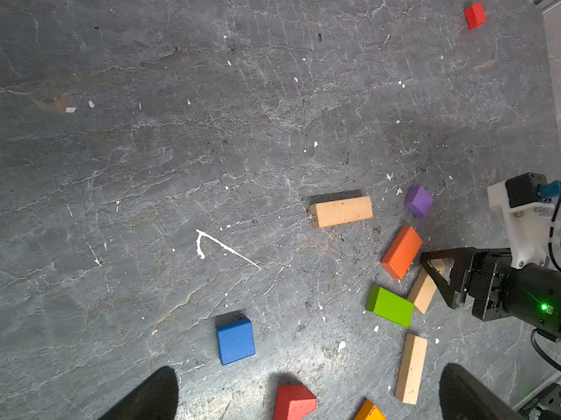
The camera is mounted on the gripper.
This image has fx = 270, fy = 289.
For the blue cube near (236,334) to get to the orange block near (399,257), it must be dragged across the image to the right.
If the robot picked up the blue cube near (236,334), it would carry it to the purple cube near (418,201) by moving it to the right in the frame.
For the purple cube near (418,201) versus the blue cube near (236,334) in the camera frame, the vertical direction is up.
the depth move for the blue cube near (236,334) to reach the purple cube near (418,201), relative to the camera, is farther
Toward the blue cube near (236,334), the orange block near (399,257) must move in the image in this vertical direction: down.
